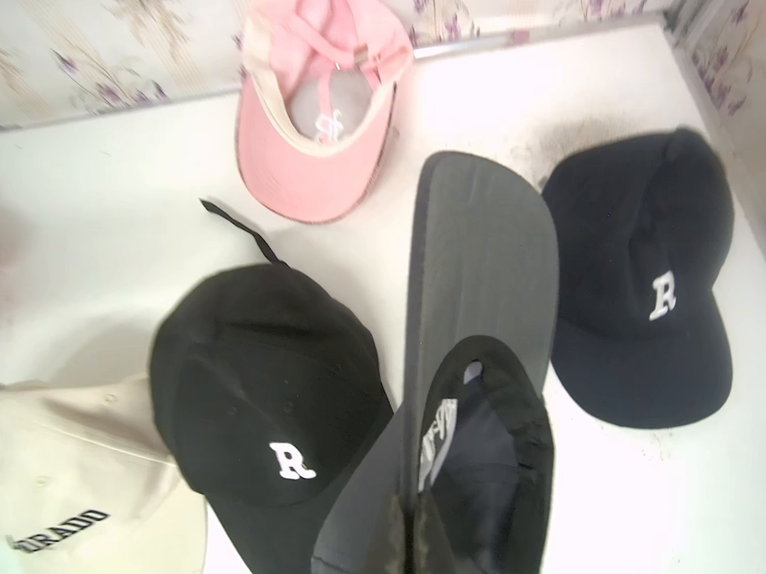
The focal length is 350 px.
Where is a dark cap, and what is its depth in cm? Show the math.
Position in the image: (638, 196)
Edge pixels: (634, 137), (649, 427)
Span in pixels = sqrt((649 - 634)^2 + (427 - 137)^2) = 290 px
Actual span ≈ 22.7 cm
Depth = focal length * actual span / span in pixels = 350 * 22.7 / 290 = 27.4 cm
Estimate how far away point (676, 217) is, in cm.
27.8
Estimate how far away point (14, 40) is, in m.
0.413
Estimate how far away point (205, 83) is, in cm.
48.4
